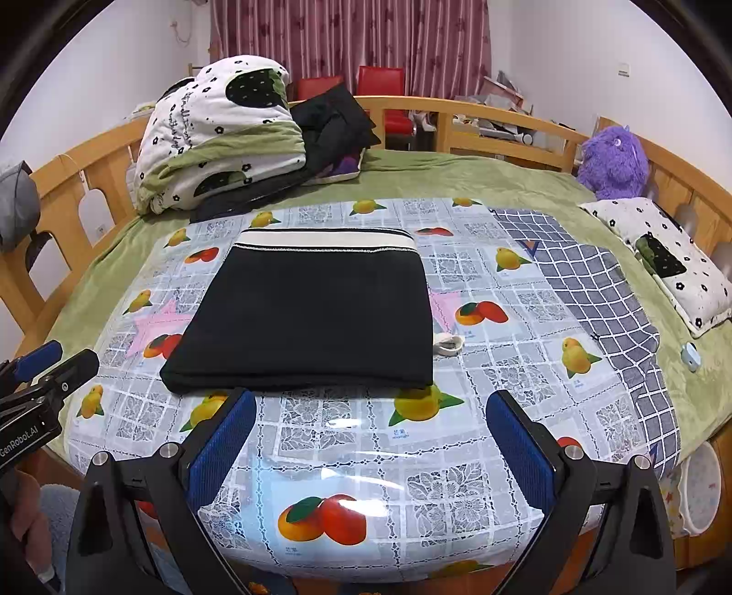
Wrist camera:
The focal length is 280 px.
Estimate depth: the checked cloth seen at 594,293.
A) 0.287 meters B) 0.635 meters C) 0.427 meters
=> C) 0.427 meters
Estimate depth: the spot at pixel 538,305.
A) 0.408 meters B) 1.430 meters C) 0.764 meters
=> A) 0.408 meters
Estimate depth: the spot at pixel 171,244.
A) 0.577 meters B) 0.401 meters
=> A) 0.577 meters
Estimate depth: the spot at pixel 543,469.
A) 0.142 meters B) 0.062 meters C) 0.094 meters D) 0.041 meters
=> B) 0.062 meters
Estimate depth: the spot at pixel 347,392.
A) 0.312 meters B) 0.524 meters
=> A) 0.312 meters
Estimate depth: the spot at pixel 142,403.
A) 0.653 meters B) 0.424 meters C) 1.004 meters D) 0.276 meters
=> D) 0.276 meters
